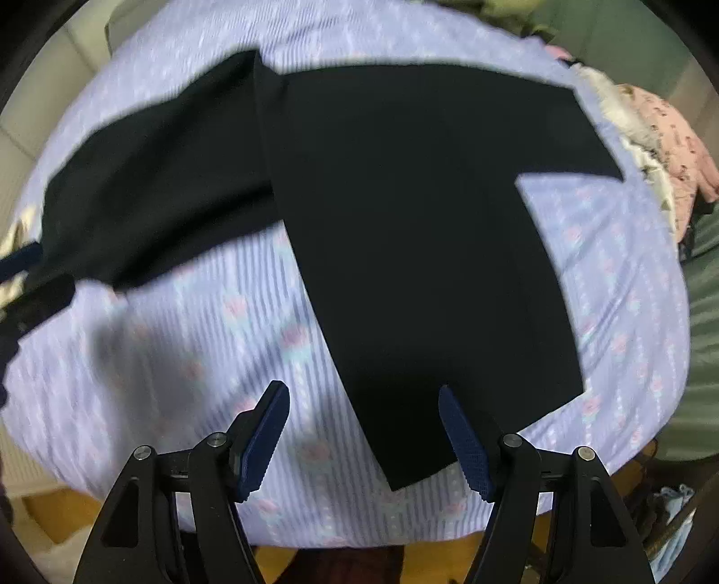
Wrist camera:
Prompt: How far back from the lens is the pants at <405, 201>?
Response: 20.2 cm

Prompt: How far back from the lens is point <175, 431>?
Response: 17.5 cm

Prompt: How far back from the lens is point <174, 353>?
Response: 18.7 cm

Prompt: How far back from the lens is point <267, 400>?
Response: 9.7 cm

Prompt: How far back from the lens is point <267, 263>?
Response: 19.9 cm

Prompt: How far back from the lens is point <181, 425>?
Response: 17.6 cm

